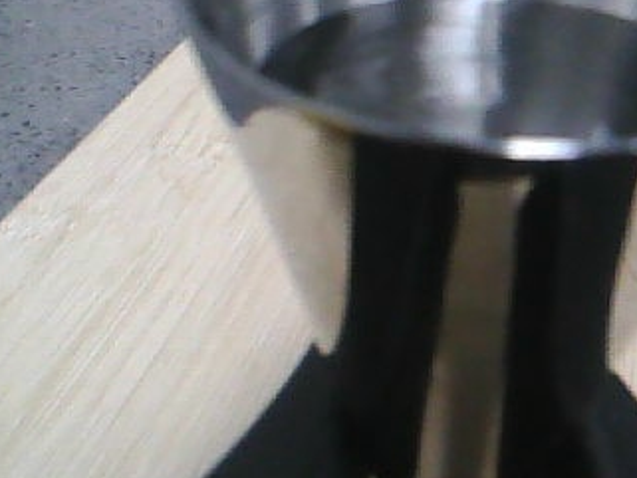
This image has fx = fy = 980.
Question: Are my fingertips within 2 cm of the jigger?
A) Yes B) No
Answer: B) No

